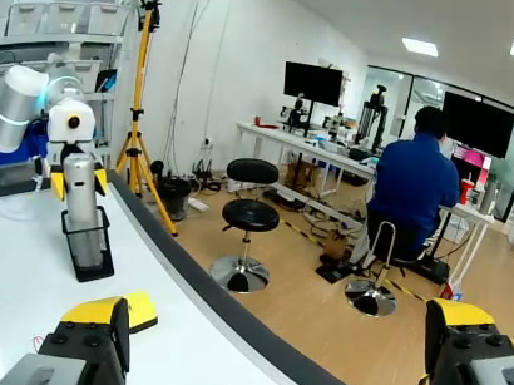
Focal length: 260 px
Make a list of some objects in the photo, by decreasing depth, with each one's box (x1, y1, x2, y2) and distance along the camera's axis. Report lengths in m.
1. black computer monitor: [283, 61, 342, 107]; 2.357 m
2. yellow tripod: [115, 5, 178, 237]; 1.711 m
3. black round stool: [211, 158, 280, 293]; 1.588 m
4. white storage bin: [73, 60, 100, 93]; 1.329 m
5. white storage bin: [88, 3, 128, 35]; 1.261 m
6. black mesh pen holder: [61, 206, 114, 282]; 0.325 m

